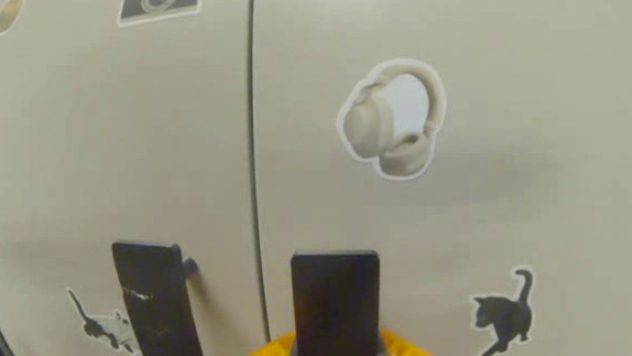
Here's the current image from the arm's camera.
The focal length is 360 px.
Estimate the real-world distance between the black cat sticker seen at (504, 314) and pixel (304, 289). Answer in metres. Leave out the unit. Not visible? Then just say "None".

0.10

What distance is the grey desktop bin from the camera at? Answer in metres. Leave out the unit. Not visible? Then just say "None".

None

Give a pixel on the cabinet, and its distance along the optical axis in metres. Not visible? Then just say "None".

(329, 114), 0.13 metres

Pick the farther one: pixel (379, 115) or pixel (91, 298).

pixel (91, 298)

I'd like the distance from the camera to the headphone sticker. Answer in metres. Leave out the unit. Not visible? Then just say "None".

0.13

